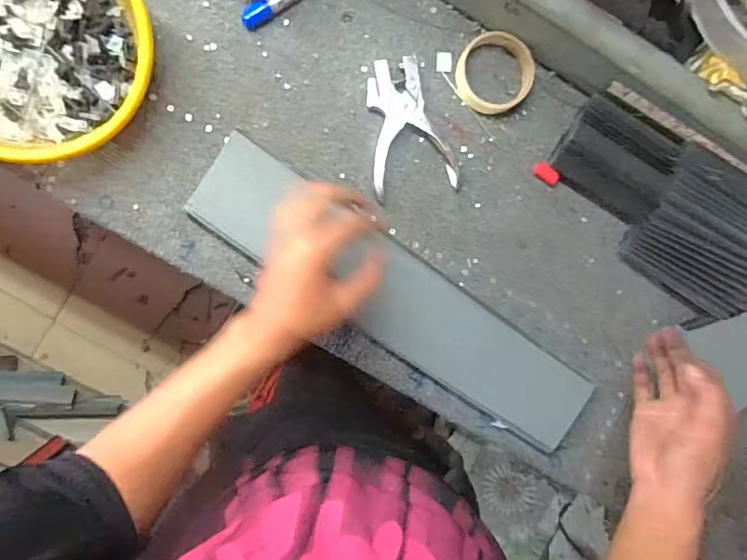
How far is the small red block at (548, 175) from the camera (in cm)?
60.9
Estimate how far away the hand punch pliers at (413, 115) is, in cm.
58.1
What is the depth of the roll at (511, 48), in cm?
59.0
